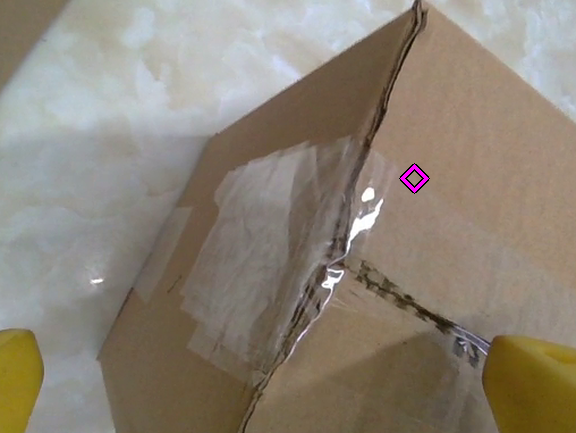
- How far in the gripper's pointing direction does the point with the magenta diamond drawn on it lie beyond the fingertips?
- 1.8 cm.
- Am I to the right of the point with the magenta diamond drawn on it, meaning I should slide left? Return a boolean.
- False
